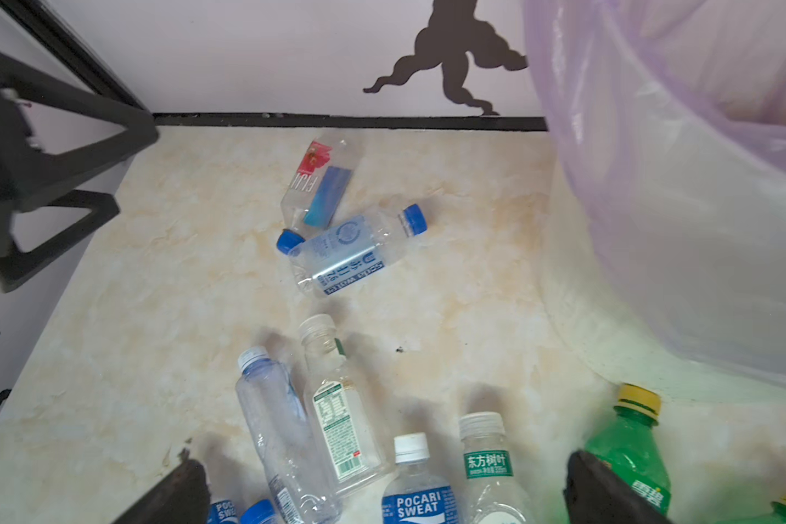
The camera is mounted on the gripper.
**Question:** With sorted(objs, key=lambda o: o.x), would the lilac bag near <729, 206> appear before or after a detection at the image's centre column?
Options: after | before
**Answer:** after

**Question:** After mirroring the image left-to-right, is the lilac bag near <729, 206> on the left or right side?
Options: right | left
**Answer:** left

